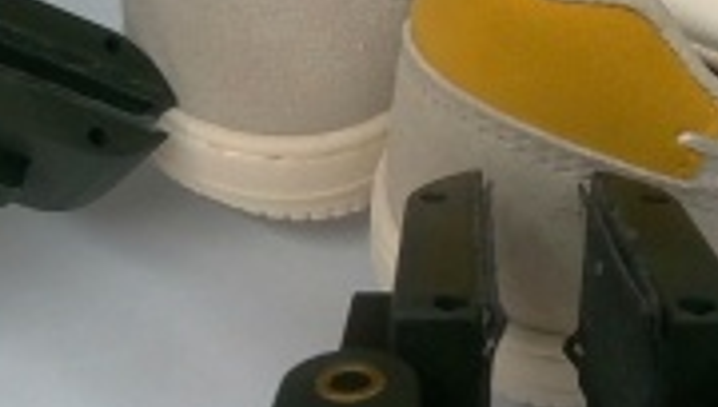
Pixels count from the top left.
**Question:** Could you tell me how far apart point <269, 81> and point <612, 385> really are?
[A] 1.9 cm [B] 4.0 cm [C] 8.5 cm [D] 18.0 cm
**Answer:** [C]

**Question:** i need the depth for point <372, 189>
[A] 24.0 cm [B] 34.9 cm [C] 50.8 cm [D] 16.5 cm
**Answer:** [D]

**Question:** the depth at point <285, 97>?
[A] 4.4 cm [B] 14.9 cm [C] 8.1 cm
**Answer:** [B]

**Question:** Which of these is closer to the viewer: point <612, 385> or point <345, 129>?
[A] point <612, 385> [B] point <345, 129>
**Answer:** [A]

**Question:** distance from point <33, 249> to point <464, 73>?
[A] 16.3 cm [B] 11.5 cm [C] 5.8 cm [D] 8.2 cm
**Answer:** [B]

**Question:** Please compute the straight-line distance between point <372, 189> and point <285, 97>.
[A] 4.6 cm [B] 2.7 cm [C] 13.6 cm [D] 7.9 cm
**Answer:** [B]

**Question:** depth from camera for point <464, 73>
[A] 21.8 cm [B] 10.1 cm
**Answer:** [B]

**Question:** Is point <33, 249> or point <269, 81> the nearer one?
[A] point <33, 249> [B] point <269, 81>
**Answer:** [B]

